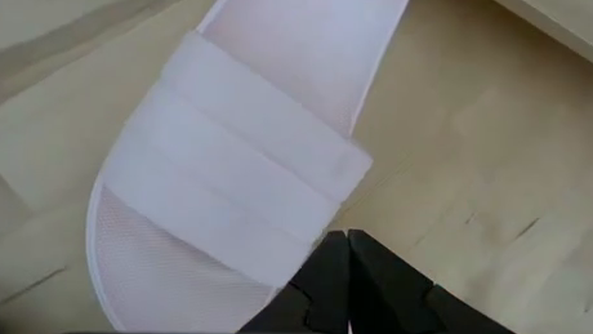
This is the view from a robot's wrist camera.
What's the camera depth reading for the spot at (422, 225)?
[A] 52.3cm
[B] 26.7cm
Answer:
B
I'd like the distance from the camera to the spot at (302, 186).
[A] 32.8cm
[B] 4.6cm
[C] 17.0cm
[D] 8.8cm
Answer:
C
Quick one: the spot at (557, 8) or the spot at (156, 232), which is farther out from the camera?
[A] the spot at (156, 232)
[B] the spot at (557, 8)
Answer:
B
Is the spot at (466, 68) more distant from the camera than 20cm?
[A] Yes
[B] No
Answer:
A
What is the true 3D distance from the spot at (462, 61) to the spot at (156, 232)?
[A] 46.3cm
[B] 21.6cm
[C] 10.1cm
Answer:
B
